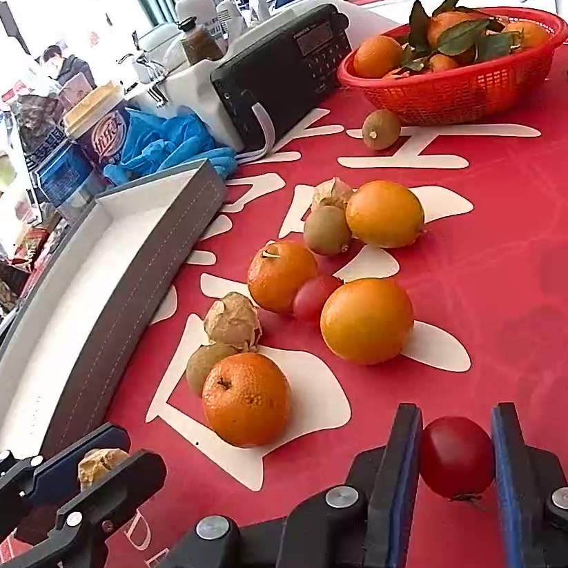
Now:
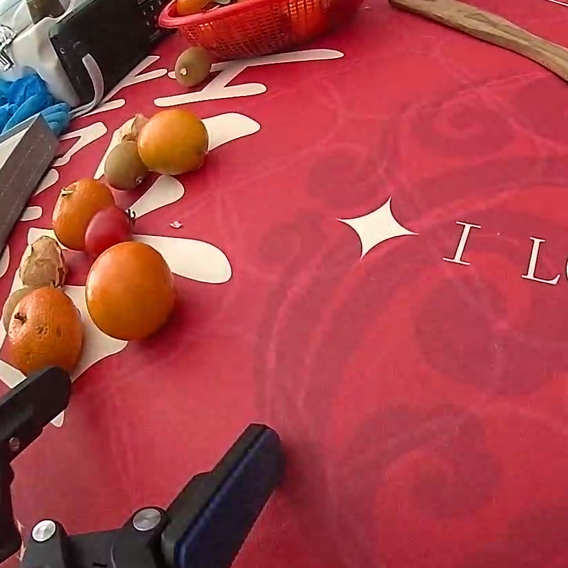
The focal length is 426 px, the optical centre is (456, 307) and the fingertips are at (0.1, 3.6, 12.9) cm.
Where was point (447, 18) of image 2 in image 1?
out of view
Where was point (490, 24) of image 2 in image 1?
out of view
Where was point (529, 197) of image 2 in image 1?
out of view
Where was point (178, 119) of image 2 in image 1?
[392, 193]
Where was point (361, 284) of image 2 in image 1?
out of view
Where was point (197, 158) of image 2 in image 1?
[413, 234]
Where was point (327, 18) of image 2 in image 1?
[518, 93]
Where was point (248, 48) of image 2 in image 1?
[440, 117]
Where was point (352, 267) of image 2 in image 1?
out of view
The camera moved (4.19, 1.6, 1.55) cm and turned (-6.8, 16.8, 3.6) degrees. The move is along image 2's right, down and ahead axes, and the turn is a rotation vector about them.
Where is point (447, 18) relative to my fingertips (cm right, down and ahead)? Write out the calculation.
Match in image 1: out of view, so can't triangulate
Estimated depth ~ 23.1 cm
Right of the camera ~ -0.6 cm
Down from the camera ~ -18.8 cm
Offset = (right, down, depth) - fingertips = (-0.6, -18.8, 23.1) - (0.1, 3.6, 12.9) = (-0.7, -22.4, 10.2) cm
Would the fingertips close on that exact spot? no
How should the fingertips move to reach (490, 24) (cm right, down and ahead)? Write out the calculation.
Match in image 1: out of view, so can't triangulate
Estimated depth ~ 22.5 cm
Right of the camera ~ 2.1 cm
Down from the camera ~ -17.8 cm
Offset = (right, down, depth) - fingertips = (2.1, -17.8, 22.5) - (0.1, 3.6, 12.9) = (2.0, -21.4, 9.6) cm
Would the fingertips close on that exact spot? no
